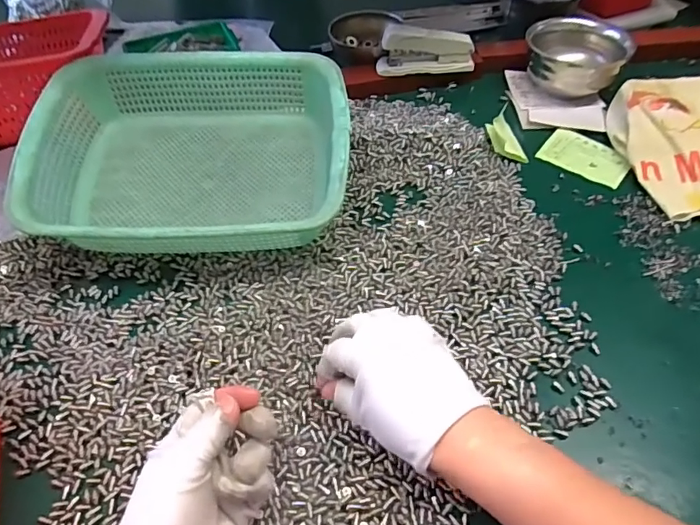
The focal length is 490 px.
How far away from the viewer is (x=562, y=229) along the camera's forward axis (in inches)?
19.37

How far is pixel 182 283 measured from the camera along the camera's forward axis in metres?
0.463

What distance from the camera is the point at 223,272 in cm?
46.6

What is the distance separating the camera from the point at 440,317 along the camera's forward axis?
0.429 metres

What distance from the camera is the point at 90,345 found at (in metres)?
0.422

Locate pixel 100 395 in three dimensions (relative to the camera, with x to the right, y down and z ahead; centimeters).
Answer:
(-19.8, 10.6, 39.3)

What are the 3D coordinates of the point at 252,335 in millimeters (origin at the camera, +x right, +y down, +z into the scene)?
(-84, 62, 420)

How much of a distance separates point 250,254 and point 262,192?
81 mm

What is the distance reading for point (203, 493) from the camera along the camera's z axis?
0.907 ft

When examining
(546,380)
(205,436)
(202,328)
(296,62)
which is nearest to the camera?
(205,436)

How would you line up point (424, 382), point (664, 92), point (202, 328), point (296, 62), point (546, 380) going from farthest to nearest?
point (664, 92) → point (296, 62) → point (202, 328) → point (546, 380) → point (424, 382)

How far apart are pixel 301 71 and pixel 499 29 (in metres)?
0.423

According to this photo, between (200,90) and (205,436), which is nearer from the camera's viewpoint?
(205,436)

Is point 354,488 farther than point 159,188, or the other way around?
point 159,188

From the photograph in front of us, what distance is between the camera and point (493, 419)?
299mm

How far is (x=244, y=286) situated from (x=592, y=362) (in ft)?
1.000

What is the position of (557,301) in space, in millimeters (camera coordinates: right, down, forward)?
(183, 34, 435)

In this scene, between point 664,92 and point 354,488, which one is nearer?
point 354,488

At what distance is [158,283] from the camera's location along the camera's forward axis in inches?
18.37

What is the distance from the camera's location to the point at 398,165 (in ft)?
1.811

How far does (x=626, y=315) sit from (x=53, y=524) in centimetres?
46.4

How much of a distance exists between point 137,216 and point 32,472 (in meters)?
0.236

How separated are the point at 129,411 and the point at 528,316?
1.100 feet
